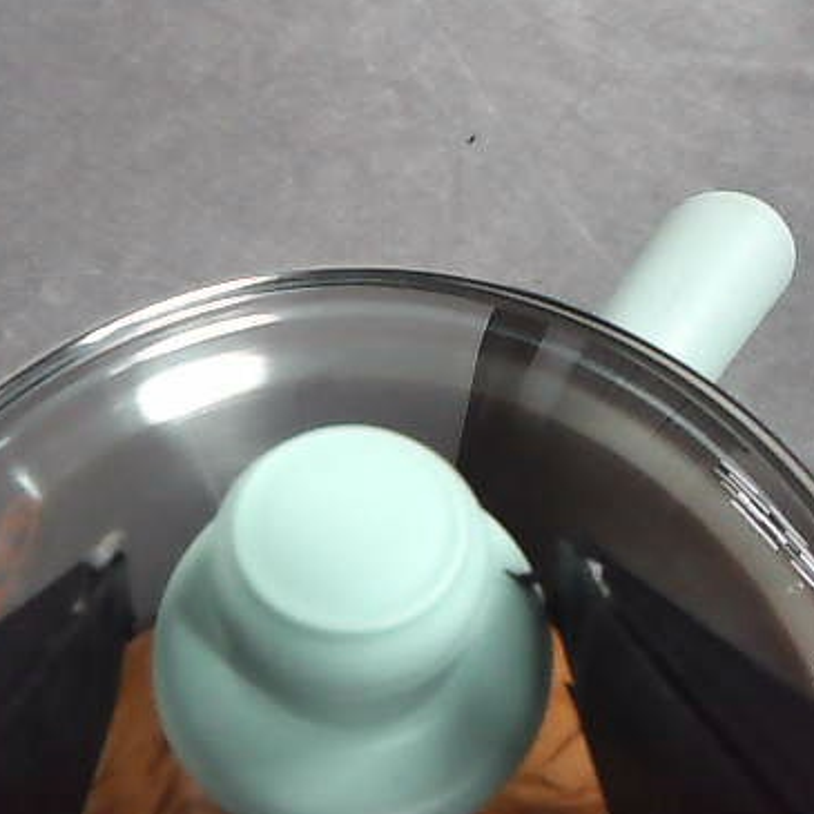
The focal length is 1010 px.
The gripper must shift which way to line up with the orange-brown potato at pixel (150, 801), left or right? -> For the orange-brown potato at pixel (150, 801), it's left.
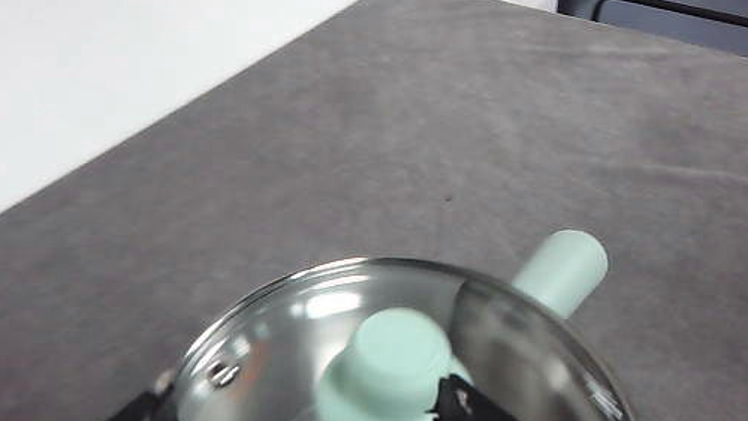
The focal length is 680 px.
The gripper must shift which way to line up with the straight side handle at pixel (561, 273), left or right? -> For the straight side handle at pixel (561, 273), it's right.
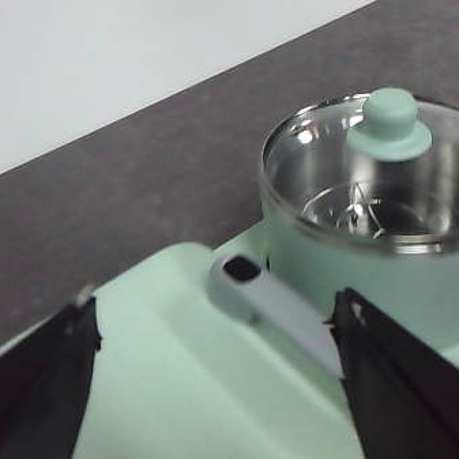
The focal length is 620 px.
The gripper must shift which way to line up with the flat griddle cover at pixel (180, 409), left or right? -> For the flat griddle cover at pixel (180, 409), it's left.
